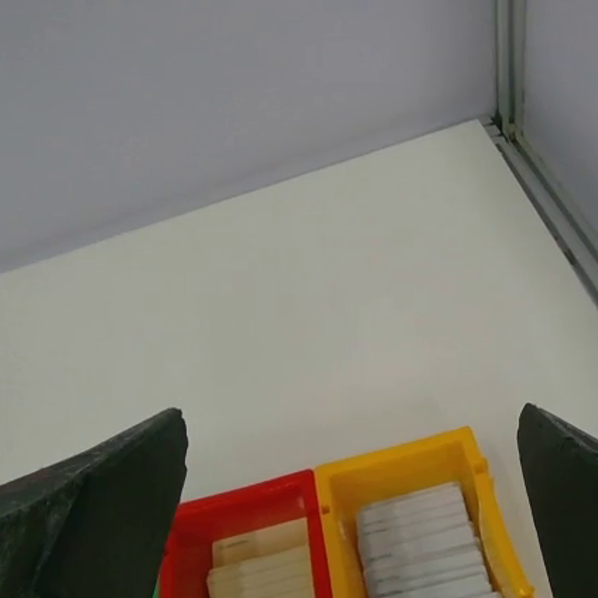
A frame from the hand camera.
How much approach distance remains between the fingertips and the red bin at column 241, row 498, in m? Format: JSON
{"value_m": 0.10}

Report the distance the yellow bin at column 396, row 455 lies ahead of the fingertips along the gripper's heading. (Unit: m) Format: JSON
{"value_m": 0.12}

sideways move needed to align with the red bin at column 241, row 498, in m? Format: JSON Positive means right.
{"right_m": -0.09}

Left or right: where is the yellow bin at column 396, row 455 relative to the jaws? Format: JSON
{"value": "right"}

